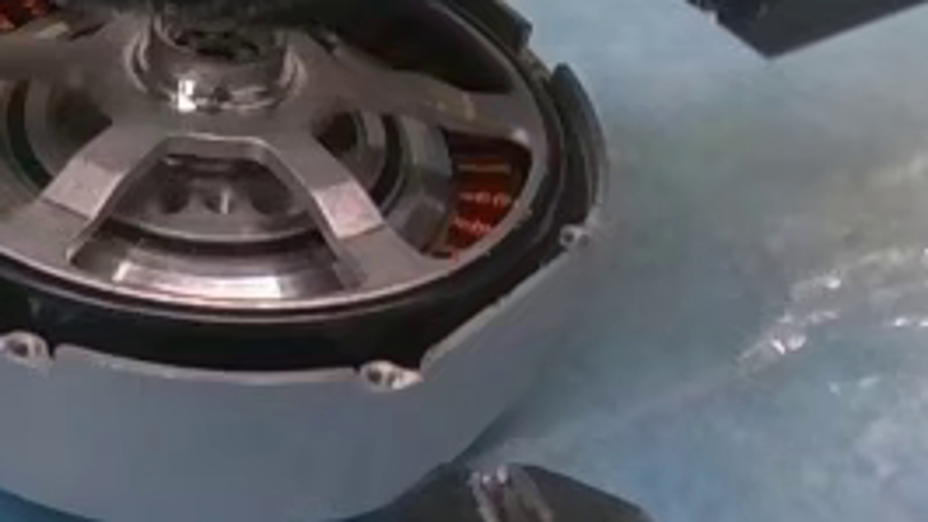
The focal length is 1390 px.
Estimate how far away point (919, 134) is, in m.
0.231
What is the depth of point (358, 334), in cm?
13.4
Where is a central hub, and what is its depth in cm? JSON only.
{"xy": [201, 64], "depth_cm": 14.9}
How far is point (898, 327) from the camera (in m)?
0.194
